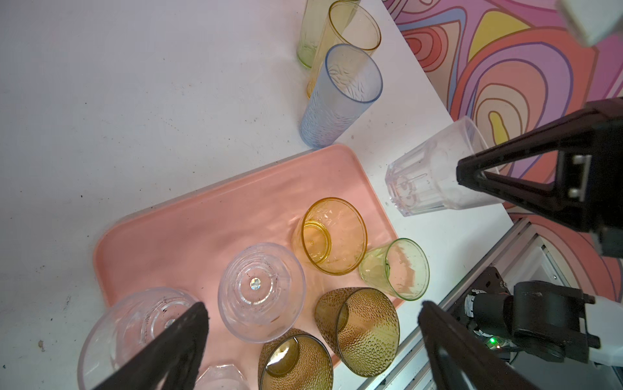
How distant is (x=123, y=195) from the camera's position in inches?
10.59

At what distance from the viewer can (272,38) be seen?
1.410 feet

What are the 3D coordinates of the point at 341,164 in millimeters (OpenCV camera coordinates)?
(52, -45, 392)

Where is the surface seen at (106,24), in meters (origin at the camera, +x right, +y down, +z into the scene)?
(-0.309, -0.232, 0.325)

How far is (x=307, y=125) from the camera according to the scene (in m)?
0.354

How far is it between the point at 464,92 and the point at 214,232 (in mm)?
656

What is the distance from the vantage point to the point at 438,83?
611 millimetres

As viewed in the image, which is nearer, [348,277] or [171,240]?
[171,240]

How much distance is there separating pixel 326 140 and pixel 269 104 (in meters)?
0.119

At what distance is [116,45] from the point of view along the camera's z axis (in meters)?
0.321

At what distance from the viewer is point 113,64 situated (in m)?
0.311

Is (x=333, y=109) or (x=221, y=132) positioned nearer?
(x=333, y=109)

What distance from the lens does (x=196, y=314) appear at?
87 millimetres

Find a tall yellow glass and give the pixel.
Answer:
[354, 27]

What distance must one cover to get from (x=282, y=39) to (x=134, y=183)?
36.0 cm

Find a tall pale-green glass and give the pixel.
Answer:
[305, 36]

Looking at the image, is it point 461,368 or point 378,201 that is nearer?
point 461,368

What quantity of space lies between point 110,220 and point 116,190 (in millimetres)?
35

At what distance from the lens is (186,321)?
81 millimetres
